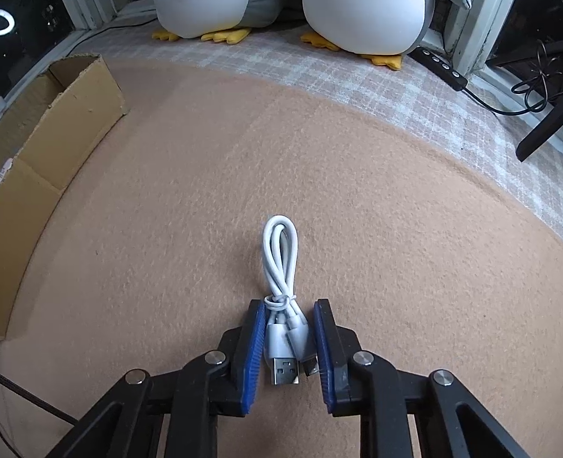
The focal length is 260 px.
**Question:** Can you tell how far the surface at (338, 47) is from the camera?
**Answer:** 21.2 cm

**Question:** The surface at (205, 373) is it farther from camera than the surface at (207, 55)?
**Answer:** no

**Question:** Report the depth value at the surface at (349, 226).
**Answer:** 14.1 cm

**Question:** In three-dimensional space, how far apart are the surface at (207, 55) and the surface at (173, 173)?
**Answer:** 15.8 cm

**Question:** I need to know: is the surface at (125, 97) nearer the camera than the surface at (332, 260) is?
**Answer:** no

